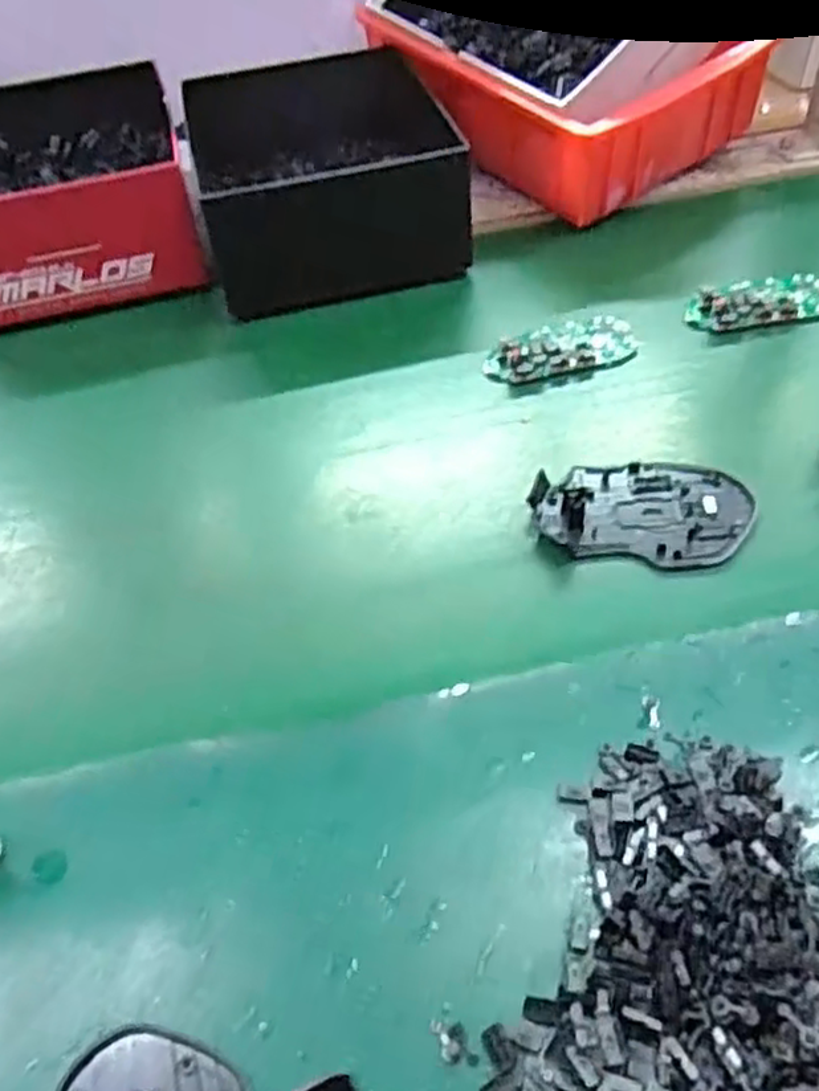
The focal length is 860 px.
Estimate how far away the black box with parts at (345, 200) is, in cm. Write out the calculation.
Edges: (198, 202), (469, 158)
Real span ≈ 21.5 cm
Span in the image = √((469 - 198)² + (202 - 158)²) = 275 px
Distance = focal length × real span / span in the image = 860 × 21.5 / 275 = 67.2 cm
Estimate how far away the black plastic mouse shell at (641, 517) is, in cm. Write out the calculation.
Edges: (526, 501), (756, 518)
Real span ≈ 12.5 cm
Span in the image = √((756 - 526)² + (518 - 501)²) = 231 px
Distance = focal length × real span / span in the image = 860 × 12.5 / 231 = 46.5 cm
